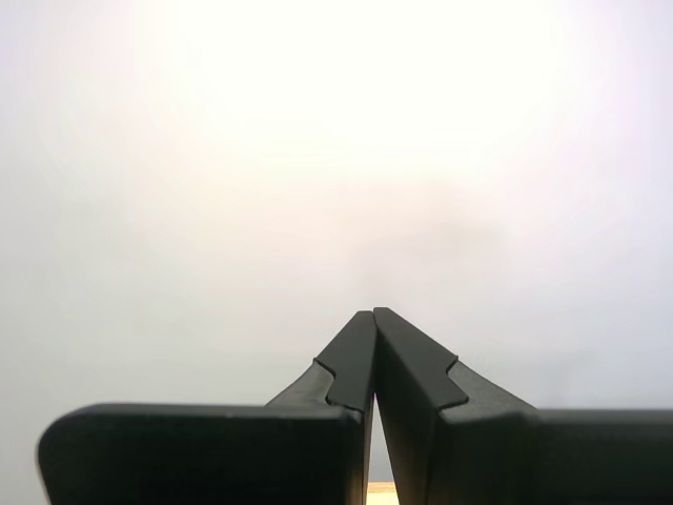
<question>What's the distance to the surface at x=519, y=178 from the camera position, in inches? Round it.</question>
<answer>Close to 39 inches.</answer>
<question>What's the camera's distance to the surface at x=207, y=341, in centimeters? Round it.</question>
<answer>That's 101 centimeters.</answer>
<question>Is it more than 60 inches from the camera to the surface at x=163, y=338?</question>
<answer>no</answer>
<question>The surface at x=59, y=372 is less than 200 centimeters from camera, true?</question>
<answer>yes</answer>
